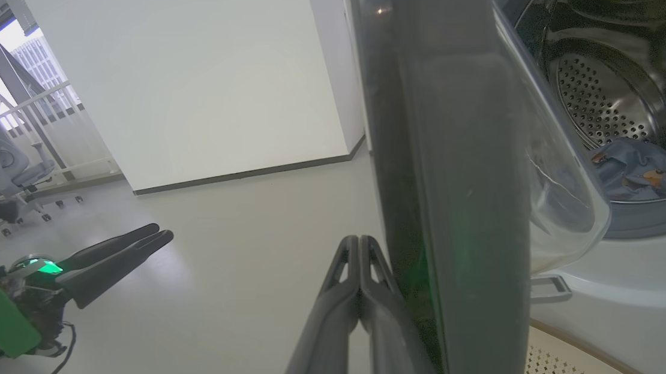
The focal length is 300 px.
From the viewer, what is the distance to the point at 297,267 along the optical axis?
91.8 cm

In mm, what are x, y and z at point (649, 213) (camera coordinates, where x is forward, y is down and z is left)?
(274, 27, -328)

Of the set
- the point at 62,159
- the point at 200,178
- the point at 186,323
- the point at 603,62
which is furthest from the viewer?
the point at 62,159

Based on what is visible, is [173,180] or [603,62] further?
[173,180]

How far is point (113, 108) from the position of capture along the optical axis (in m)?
2.148

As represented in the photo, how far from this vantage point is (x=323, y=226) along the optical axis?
1.116 m

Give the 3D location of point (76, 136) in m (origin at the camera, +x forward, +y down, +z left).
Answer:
(2.961, -0.495, 2.538)

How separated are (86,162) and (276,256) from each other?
317.1 centimetres

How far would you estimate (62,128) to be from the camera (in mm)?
2953

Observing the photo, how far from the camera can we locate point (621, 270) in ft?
1.040

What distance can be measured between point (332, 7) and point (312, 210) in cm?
122.4

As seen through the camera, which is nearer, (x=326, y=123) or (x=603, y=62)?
(x=603, y=62)

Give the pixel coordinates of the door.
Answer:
(459, 162)

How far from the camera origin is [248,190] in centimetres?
179.9

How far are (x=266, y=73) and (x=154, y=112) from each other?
2.985ft

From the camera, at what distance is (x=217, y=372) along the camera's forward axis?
0.616 meters

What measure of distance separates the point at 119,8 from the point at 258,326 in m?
2.112

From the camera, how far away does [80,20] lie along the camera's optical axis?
6.235ft
